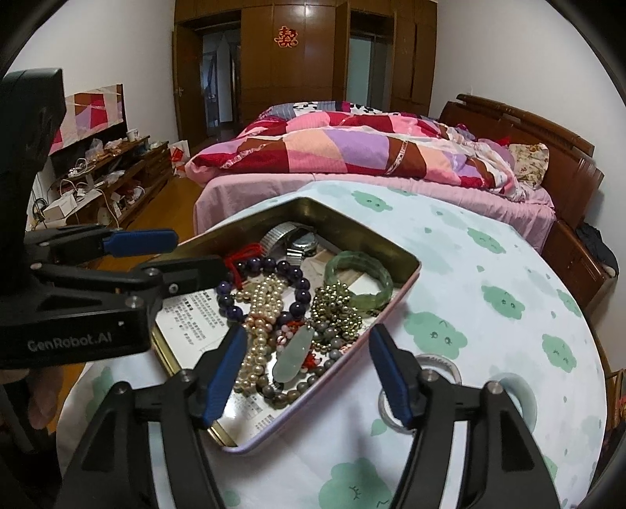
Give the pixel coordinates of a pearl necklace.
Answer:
(260, 313)

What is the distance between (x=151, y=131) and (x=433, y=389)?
3.049 meters

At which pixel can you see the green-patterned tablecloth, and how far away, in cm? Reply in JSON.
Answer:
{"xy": [489, 273], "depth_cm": 23.8}

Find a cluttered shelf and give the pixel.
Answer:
[102,175]

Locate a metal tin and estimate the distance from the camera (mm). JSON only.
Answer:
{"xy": [411, 279], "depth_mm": 169}

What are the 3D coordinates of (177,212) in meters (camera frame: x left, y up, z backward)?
(0.948, 0.404, -1.555)

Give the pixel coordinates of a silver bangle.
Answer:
(440, 362)

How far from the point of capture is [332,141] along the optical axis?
809mm

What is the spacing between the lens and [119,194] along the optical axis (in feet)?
4.360

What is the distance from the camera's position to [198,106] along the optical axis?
2.888 metres

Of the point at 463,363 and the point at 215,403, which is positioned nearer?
the point at 215,403

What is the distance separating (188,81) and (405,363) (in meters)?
3.956

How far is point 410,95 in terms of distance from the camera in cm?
247.6

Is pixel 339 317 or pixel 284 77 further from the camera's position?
pixel 284 77

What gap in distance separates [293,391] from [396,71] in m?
3.607

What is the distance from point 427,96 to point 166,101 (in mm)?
3547

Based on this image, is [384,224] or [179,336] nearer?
[179,336]

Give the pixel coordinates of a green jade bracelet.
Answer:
(360, 273)

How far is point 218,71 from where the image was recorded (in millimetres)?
3179

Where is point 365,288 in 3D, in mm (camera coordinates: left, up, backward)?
(-56, -20, -221)

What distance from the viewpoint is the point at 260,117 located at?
149.7cm

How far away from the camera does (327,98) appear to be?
8.556ft

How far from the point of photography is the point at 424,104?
2562 millimetres
